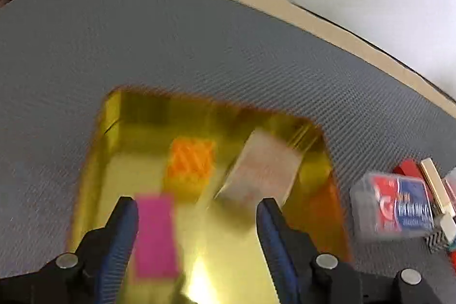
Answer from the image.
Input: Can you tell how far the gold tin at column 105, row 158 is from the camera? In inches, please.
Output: Around 9.1 inches.
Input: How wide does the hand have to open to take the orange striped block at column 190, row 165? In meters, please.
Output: I'd say 0.036 meters.
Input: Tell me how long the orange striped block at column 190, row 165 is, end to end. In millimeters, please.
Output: around 54 millimeters
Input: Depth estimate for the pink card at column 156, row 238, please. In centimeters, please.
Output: It's about 18.7 centimeters away.
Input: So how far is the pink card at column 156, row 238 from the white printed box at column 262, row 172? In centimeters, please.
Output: Estimated: 8.7 centimeters.
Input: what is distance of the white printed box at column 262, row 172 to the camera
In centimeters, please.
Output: It's roughly 20.7 centimeters from the lens.
